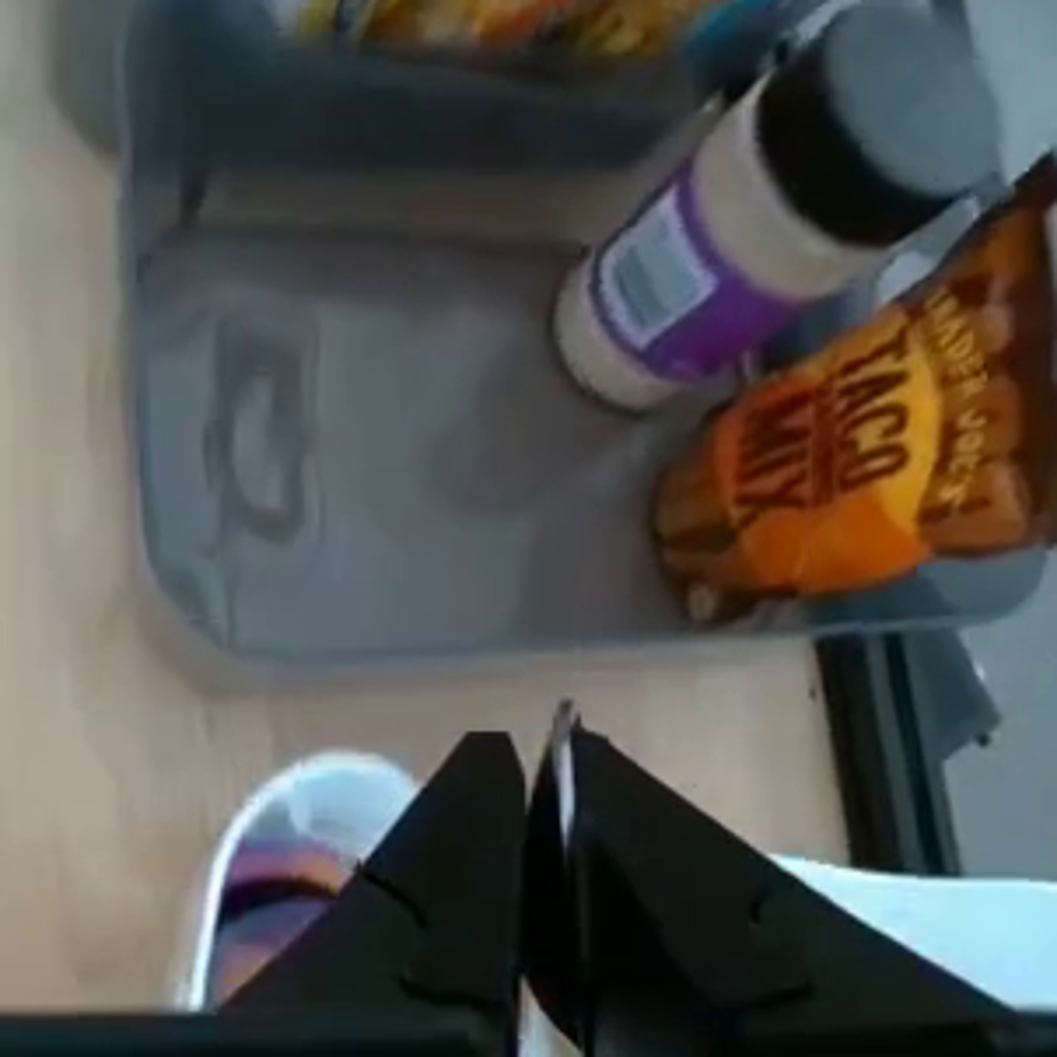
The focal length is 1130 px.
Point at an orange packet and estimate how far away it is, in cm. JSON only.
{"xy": [897, 456], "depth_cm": 23.4}
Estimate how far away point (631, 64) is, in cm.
29.7
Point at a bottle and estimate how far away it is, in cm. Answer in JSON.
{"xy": [852, 145], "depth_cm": 21.7}
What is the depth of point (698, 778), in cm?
29.9
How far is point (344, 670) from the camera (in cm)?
26.1
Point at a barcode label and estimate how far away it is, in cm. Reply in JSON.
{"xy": [659, 281], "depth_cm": 27.2}
